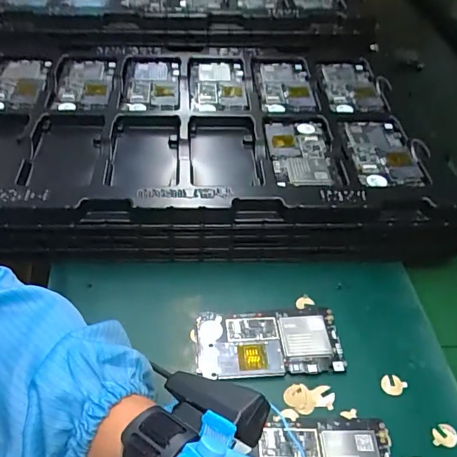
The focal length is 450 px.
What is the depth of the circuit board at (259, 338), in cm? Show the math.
Edge pixels: (194, 347), (339, 340)
Actual size: about 12.6 cm
Size in the image = sqrt((339 - 194)^2 + (347 - 340)^2) = 145 px
Depth = focal length * actual size / size in the image = 450 * 12.6 / 145 = 39.1 cm
